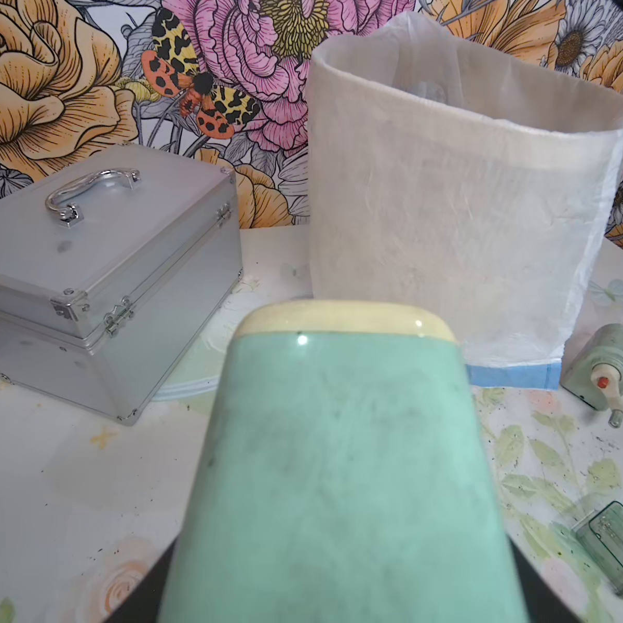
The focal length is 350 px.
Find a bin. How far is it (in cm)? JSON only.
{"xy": [449, 216], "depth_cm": 24.7}
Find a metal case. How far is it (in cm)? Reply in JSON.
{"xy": [72, 259], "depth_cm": 28.8}
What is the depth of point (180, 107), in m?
0.49
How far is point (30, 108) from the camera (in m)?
0.44
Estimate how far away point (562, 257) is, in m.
0.25
